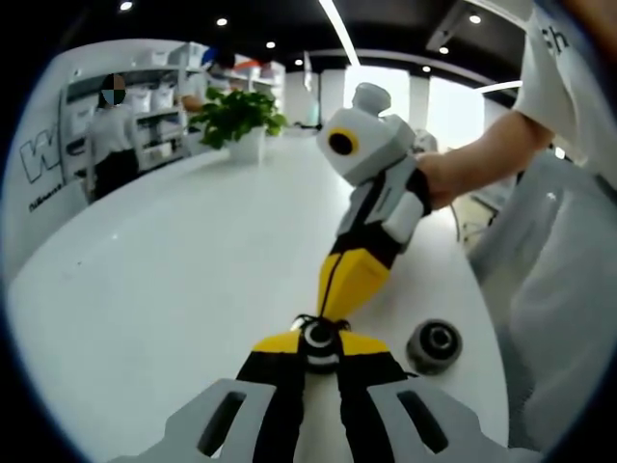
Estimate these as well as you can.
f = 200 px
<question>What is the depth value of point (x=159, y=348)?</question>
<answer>11.2 centimetres.</answer>
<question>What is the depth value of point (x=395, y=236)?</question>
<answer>11.9 centimetres.</answer>
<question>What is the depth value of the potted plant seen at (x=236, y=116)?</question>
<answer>56.1 centimetres.</answer>
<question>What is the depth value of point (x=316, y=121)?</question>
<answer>186.4 centimetres.</answer>
